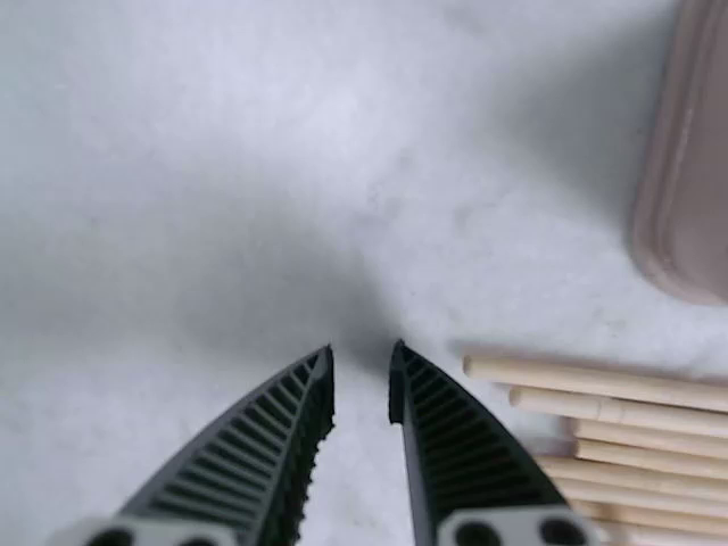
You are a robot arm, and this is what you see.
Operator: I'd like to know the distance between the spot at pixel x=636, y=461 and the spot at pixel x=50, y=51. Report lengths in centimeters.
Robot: They're about 17 cm apart.
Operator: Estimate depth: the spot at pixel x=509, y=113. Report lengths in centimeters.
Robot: Its depth is about 12 cm.
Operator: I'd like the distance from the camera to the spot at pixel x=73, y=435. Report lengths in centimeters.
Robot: Roughly 14 cm.
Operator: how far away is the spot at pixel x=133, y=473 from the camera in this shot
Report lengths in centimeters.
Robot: About 14 cm from the camera.
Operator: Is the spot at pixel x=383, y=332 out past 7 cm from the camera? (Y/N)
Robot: Y
